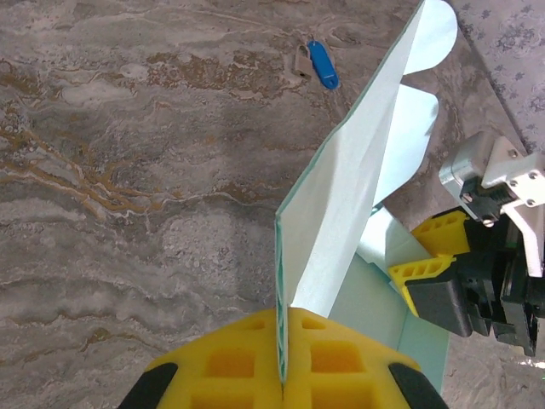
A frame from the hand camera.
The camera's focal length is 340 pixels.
how much further is point 430,348 than point 398,120 from the cam
6.7 centimeters

Is it point 433,71 or point 266,348 that's closer to the camera?
point 266,348

How far away does point 50,217 sit from the point where this was shot?
17.9 centimeters

From this vantage point, how far off is point 226,243?
22.8 centimeters

What distance separates point 430,348 from point 398,120?
18.2 centimeters

